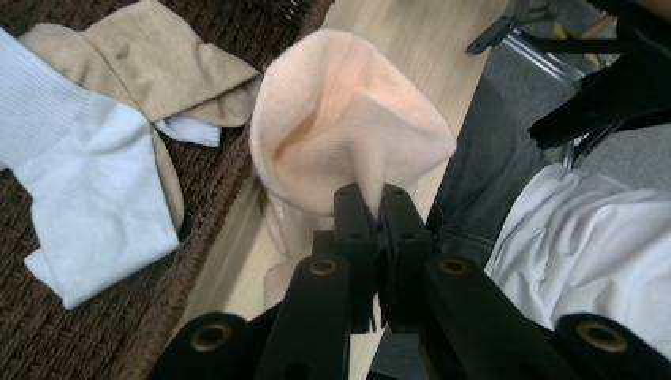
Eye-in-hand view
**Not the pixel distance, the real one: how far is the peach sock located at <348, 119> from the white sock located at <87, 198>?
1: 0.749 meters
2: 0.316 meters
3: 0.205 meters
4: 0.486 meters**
3

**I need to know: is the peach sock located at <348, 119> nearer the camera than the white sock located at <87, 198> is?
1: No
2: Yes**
2

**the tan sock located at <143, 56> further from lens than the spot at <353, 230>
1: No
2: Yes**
2

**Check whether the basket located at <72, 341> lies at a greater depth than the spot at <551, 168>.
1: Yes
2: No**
2

